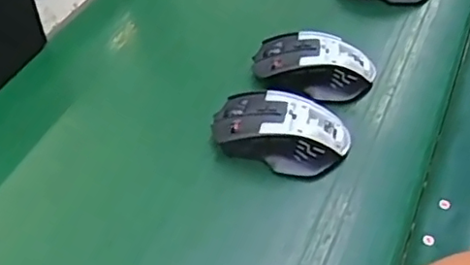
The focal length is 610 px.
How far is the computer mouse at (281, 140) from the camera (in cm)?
52.0
